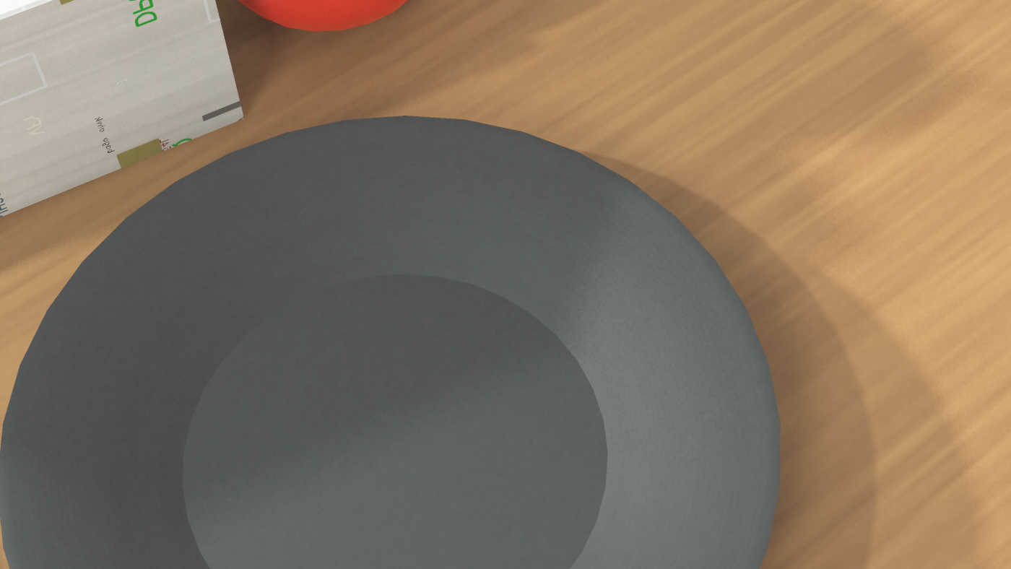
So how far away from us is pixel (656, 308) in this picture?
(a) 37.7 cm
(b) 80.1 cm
(a)
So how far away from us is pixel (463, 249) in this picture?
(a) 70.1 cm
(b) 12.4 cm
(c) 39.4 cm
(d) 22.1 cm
(c)
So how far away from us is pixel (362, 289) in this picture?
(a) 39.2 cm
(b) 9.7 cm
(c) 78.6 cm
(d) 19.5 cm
(a)
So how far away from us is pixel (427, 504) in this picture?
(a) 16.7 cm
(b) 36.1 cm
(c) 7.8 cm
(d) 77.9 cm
(b)
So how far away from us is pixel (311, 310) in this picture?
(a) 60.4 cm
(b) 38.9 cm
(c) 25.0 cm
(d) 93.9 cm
(b)
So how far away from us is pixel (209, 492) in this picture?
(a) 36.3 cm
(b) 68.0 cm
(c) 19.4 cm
(a)
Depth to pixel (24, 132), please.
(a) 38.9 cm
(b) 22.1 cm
(a)
